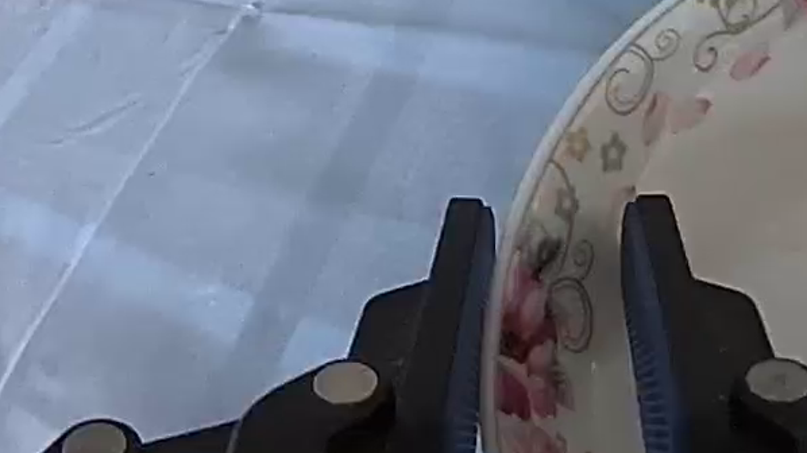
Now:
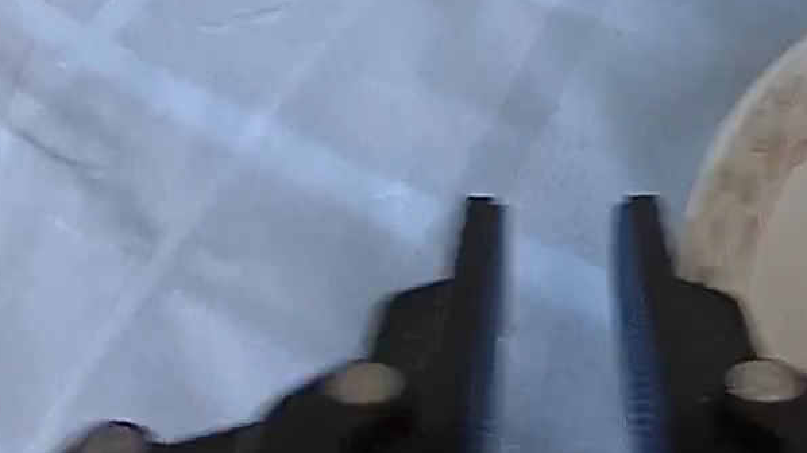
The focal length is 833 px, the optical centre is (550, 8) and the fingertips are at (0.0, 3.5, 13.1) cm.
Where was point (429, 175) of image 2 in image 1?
[242, 269]
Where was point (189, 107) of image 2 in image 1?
[32, 227]
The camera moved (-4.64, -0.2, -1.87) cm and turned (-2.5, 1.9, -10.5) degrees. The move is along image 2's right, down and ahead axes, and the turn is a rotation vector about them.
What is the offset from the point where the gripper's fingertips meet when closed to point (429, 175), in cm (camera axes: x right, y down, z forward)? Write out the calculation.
Same point in image 1: (242, 269)
Lens distortion: too large to triangulate
Estimated depth ≈ 16.2 cm
Right of the camera = (x − centre x) × depth ÷ focal length = (429 − 550) × 16.2 ÷ 833 = -2.4 cm
Down from the camera = (y − centre y) × depth ÷ focal length = (175 − 8) × 16.2 ÷ 833 = 3.2 cm
Offset = (right, down, depth) − fingertips = (-2.4, 3.2, 16.2) − (0.0, 3.5, 13.1) = (-2.4, -0.3, 3.1) cm
Would the fingertips close on that exact spot? no
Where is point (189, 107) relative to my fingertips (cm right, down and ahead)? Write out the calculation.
Same point in image 1: (32, 227)
Lens distortion: too large to triangulate
Estimated depth ≈ 16.8 cm
Right of the camera ≈ -7.8 cm
Down from the camera ≈ 2.1 cm
Offset = (right, down, depth) − fingertips = (-7.8, 2.1, 16.8) − (0.0, 3.5, 13.1) = (-7.8, -1.4, 3.7) cm
Would the fingertips close on that exact spot? no
